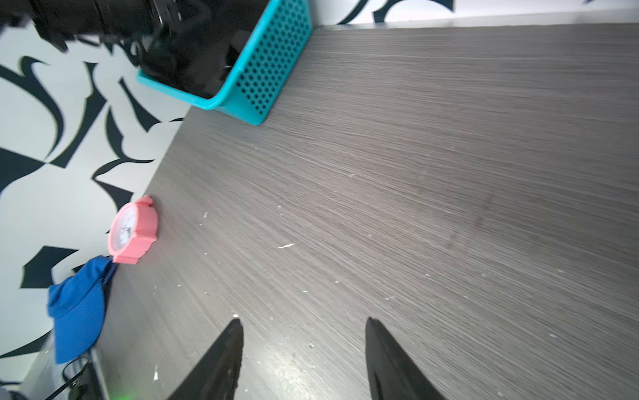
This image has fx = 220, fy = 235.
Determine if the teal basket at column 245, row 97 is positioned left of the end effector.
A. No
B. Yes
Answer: B
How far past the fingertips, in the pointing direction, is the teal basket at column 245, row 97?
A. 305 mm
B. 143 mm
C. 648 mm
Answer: A
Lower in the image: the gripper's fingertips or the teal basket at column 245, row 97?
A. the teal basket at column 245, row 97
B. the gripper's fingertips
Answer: B
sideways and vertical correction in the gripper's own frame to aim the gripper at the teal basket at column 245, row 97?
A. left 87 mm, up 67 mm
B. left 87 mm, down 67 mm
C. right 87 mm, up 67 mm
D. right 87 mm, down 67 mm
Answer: A
